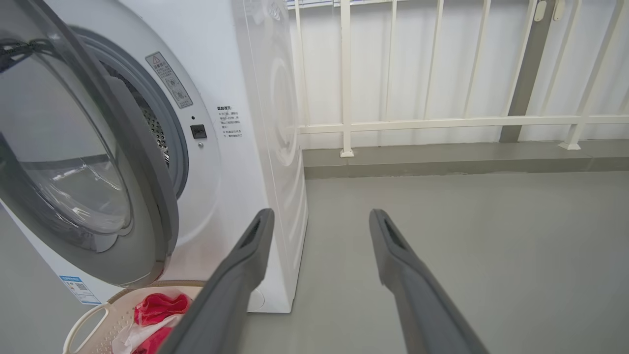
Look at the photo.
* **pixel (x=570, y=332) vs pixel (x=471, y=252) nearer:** pixel (x=570, y=332)
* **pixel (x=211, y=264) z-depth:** 20 inches
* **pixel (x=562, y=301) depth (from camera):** 22 inches
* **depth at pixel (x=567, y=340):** 18 inches
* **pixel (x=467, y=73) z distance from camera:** 47 inches
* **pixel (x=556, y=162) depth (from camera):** 44 inches
